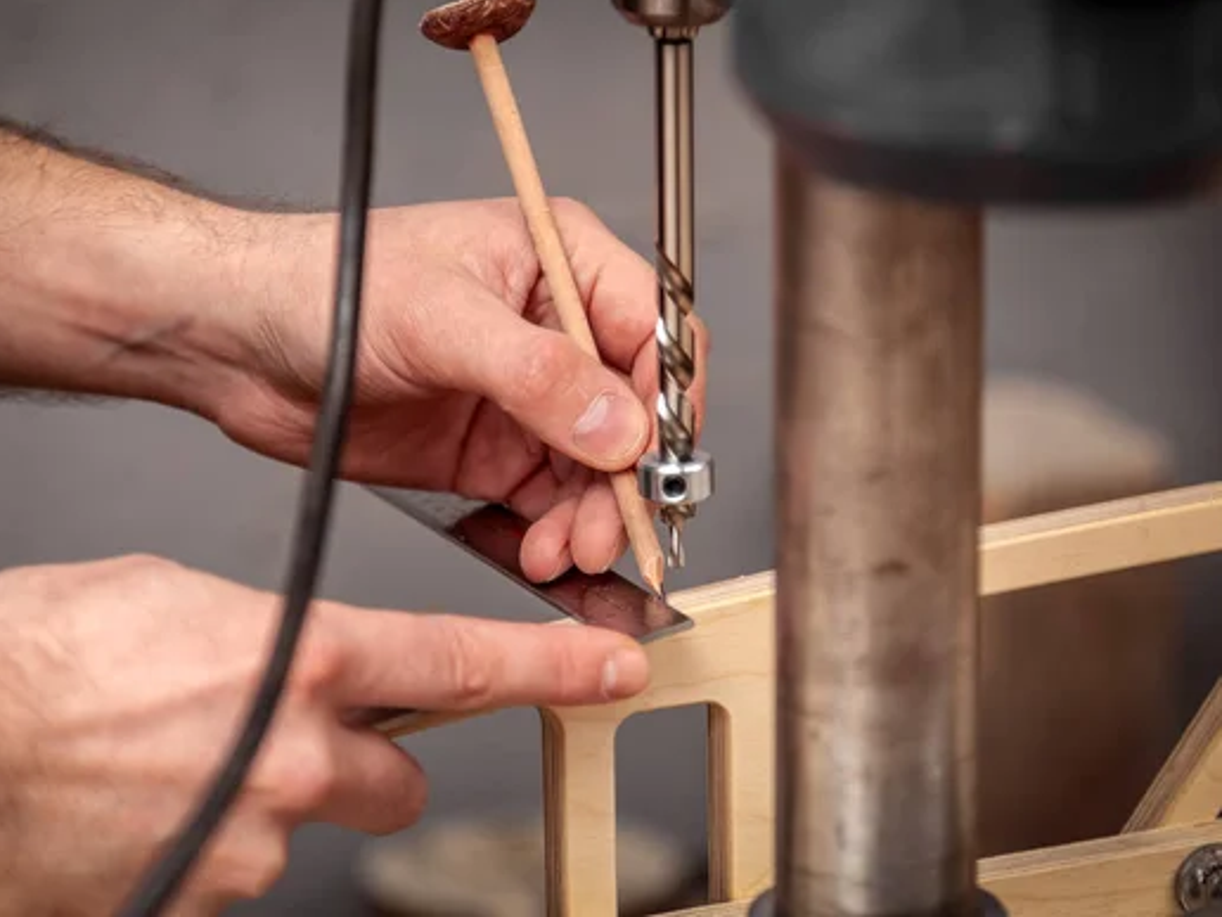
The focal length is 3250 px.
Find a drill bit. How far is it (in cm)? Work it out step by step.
Position in the image: (673, 266)
Edges: (673, 29), (678, 565)
Span in the image = sqrt((678 - 673)**2 + (565 - 29)**2) = 536 px
Actual span ~ 11.7 cm
Distance = focal length * actual span / span in the image = 3250 * 11.7 / 536 = 70.9 cm
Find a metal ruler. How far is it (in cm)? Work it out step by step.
Position in the image: (505, 560)
Edges: (368, 486), (678, 631)
Span in the image = sqrt((678 - 368)**2 + (631 - 486)**2) = 342 px
Actual span ~ 8.5 cm
Distance = focal length * actual span / span in the image = 3250 * 8.5 / 342 = 80.8 cm
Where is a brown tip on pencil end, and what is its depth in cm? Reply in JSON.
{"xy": [481, 15], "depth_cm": 79.3}
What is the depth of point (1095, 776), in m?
1.115
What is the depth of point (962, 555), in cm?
57.2
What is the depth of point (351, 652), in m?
0.724
